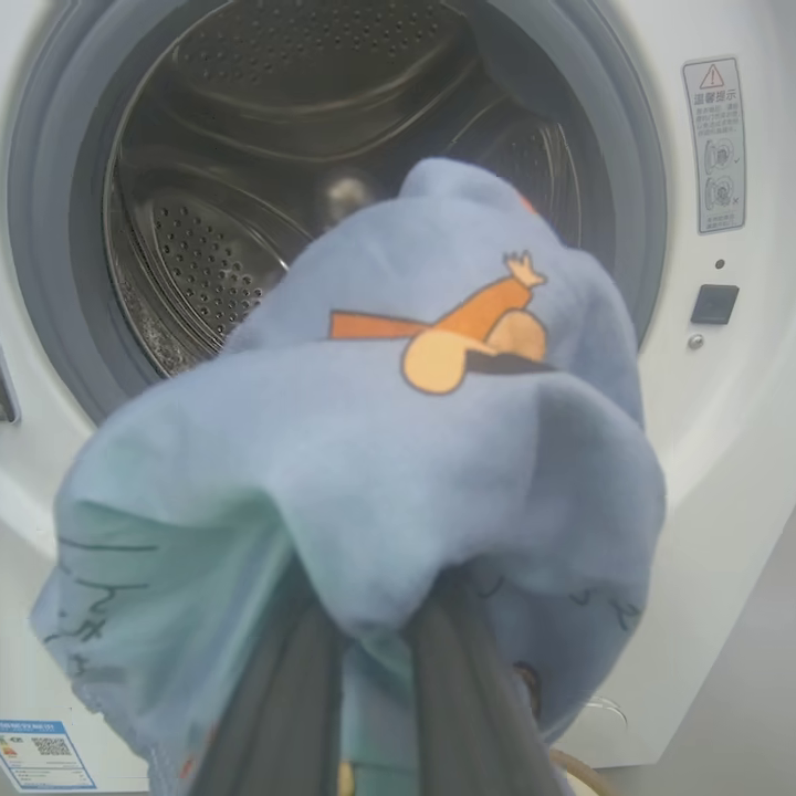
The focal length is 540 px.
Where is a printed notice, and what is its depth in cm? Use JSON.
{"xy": [712, 75], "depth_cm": 24.2}
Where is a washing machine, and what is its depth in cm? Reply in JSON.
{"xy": [19, 184], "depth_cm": 24.0}
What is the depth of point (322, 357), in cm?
6.8
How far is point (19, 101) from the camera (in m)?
0.226
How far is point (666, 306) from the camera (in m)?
0.296
